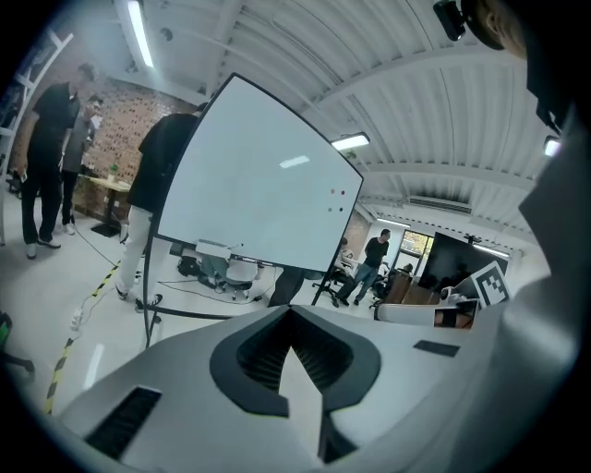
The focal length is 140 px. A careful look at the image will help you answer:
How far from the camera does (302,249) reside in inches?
37.40

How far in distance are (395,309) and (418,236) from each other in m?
6.229

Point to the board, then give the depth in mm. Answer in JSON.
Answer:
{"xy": [249, 185], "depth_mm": 665}

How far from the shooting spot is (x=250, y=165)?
2.100 ft

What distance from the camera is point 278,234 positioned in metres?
0.821

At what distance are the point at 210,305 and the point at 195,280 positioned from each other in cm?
50.3

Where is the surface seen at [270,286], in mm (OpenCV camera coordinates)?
(-415, 882, 2276)

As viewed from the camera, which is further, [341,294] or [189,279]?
[341,294]

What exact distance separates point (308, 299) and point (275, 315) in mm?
2605

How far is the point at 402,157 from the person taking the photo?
2037 millimetres

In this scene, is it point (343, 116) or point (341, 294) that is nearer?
point (343, 116)

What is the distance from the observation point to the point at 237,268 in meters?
1.504

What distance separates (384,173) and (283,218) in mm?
2875

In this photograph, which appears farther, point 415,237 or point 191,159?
point 415,237

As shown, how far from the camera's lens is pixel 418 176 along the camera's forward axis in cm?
228.3

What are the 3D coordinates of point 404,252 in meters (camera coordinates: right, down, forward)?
(4.347, 0.694, 4.688)

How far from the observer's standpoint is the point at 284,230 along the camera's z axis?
0.837m

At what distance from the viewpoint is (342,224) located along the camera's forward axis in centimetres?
111.0
